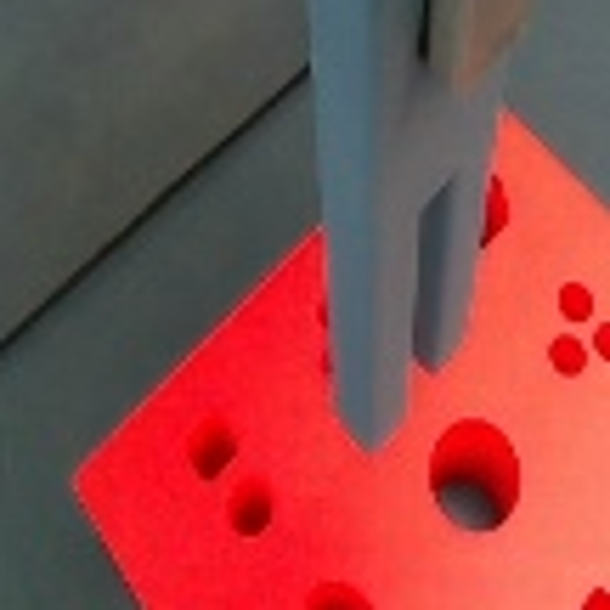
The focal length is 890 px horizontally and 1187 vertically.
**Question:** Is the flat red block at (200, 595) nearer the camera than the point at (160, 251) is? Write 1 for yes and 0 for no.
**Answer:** 1

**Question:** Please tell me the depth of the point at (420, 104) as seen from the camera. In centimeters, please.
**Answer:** 15.1 cm

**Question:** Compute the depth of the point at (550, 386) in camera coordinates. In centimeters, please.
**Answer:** 35.7 cm

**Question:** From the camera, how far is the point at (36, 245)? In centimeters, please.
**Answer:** 43.0 cm

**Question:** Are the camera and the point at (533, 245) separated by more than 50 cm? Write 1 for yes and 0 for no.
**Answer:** 0

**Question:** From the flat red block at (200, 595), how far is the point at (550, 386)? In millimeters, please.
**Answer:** 149 mm

